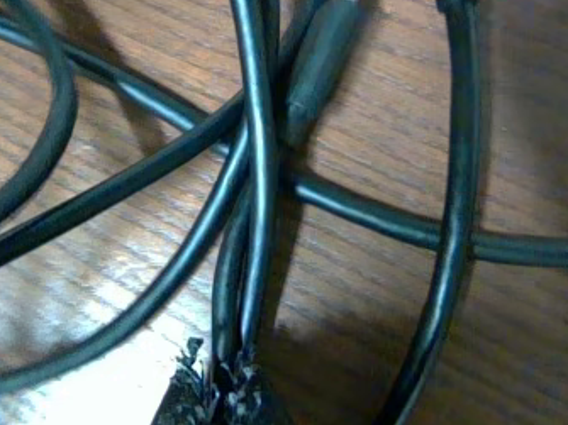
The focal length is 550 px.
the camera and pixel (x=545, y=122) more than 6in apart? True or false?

false

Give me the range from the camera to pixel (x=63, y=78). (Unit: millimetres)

106mm

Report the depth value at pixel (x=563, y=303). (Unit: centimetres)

9.8cm

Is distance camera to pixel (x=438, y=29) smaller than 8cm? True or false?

false

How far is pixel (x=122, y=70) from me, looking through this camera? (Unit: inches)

4.2in

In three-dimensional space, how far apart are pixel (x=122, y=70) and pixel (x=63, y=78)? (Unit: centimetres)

1.2cm

